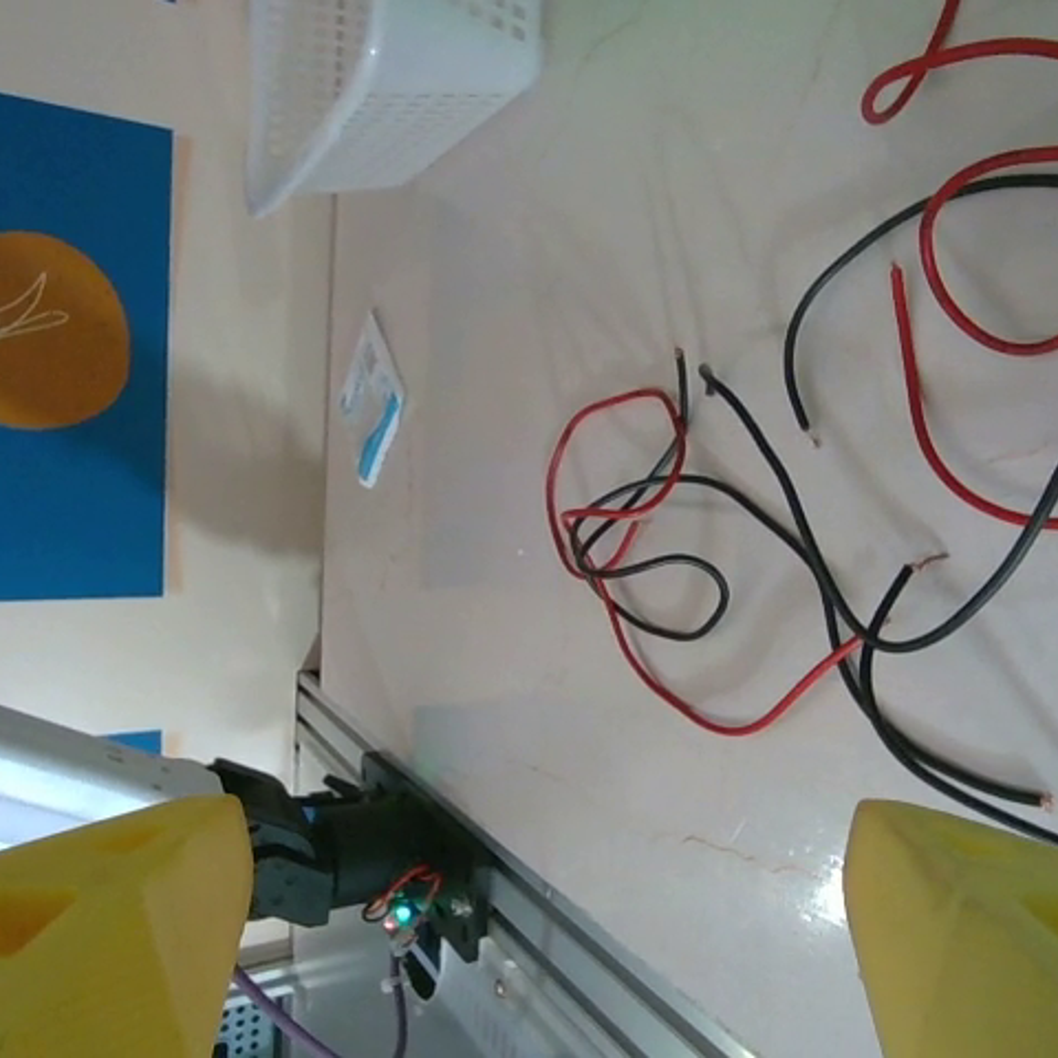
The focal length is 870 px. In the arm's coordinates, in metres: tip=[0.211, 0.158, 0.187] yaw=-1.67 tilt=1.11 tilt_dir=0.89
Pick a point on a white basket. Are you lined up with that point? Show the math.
White basket: at (366, 87)
Going straight down, the gripper lands: right of the picture
Error right in the picture ≈ -0.279 m
Error up in the picture ≈ 0.246 m
Picture right, in the arm's axes = (cos(yaw), sin(yaw)) = (cos(-1.67), sin(-1.67)) = (-0.099, -0.995)
Picture up, in the arm's axes = (-sin(yaw), cos(yaw)) = (0.995, -0.099)
Move = error right · picture right + error up · picture up = -0.279 · (-0.099, -0.995) + 0.246 · (0.995, -0.099) = (0.272, 0.253) m
Goal = tip + move = (0.211, 0.158) + (0.272, 0.253) = (0.483, 0.411) m
Length of the move = √(0.272² + 0.253²) = 0.371 m
Lined up (within 0.02 m)? 0.371 ≥ 0.02, so no
